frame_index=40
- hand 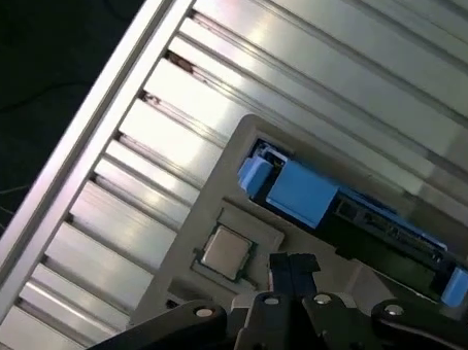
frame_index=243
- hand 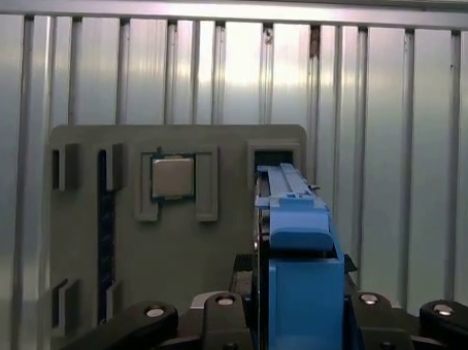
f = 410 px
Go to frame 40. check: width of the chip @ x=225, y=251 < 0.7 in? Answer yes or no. no
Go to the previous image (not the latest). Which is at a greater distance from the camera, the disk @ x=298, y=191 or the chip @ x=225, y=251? Comparing the disk @ x=298, y=191 with the chip @ x=225, y=251, the object at greater depth is the chip.
